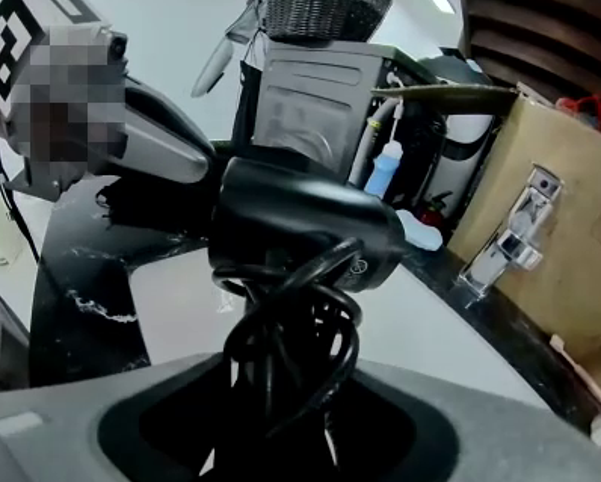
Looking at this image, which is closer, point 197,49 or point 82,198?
point 82,198

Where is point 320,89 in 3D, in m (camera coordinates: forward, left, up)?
(0.591, -0.065, 0.434)

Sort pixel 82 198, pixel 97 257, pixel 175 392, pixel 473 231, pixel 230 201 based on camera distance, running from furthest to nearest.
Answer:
1. pixel 473 231
2. pixel 82 198
3. pixel 97 257
4. pixel 230 201
5. pixel 175 392

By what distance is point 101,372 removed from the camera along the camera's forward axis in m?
0.105

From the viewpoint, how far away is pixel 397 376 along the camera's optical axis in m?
0.080

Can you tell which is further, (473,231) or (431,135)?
(431,135)

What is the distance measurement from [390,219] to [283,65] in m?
0.796

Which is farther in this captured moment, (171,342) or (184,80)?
(184,80)

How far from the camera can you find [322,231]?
12.8 cm

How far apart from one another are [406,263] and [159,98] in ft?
1.095

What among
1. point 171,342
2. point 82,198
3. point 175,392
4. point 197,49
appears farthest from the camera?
point 197,49

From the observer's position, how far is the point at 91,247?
0.177m

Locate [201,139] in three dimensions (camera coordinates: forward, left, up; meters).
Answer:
(0.163, 0.078, 0.081)

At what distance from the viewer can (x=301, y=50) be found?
593mm

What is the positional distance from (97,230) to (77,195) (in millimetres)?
100

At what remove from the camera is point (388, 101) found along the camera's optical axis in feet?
1.624

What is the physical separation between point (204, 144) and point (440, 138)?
3.207ft

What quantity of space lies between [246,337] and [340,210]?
0.279ft

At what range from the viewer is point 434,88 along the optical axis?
0.925 feet

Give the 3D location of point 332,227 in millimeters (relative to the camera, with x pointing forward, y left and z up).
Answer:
(129, -18, 8)

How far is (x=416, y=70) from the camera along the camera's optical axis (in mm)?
491

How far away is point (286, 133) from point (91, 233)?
27.35 inches

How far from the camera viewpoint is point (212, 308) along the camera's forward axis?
18.2cm
